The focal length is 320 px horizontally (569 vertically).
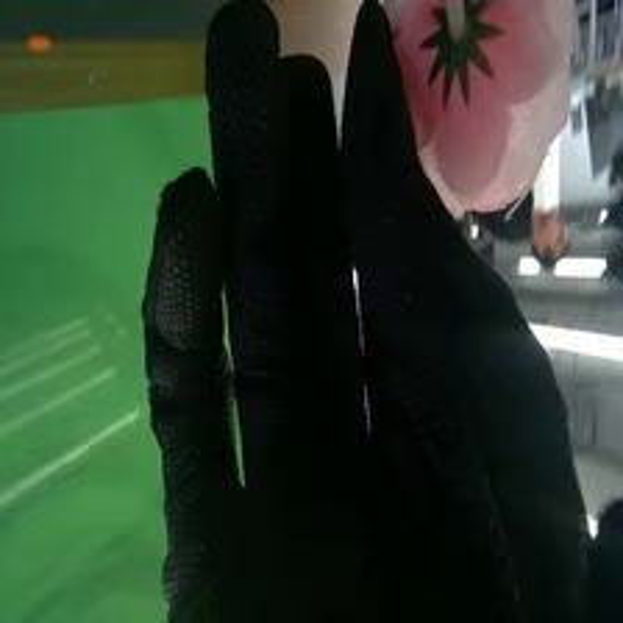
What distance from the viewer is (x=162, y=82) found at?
0.332m
